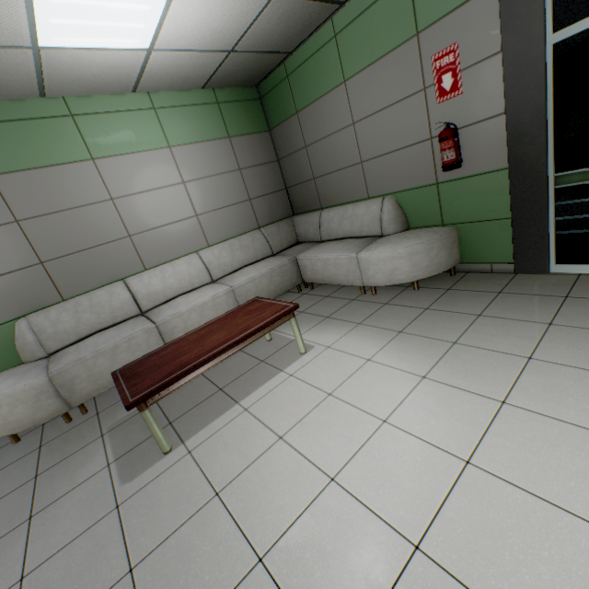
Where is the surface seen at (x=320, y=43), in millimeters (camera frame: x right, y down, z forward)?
(341, -3260, 3828)

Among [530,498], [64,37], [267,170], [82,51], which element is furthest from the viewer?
[267,170]

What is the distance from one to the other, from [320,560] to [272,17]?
4620 mm

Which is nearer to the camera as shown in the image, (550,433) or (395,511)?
(395,511)

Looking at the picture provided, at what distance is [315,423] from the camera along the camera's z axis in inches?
81.0

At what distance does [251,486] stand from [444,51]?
411 centimetres

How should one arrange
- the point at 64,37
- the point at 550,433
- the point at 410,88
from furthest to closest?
the point at 410,88 → the point at 64,37 → the point at 550,433

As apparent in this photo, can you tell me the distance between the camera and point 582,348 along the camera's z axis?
1980 mm

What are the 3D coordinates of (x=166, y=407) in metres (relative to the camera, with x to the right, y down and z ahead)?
(-1.22, 1.08, 2.81)

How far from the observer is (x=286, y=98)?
15.2 feet

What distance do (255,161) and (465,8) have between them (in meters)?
3.28

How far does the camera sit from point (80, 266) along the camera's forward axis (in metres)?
3.70

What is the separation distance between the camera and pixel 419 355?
7.91 feet

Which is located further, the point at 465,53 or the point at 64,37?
the point at 465,53

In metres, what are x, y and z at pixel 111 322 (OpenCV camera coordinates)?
(-2.30, 0.35, 3.71)

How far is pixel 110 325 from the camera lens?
3703mm

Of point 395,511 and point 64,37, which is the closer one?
point 395,511

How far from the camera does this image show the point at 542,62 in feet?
8.00

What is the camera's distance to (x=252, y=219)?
5.11 m

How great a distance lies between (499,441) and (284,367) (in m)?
1.74

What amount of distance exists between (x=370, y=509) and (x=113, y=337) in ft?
10.1

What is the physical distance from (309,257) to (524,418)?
3191 millimetres

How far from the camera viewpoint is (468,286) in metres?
3.27
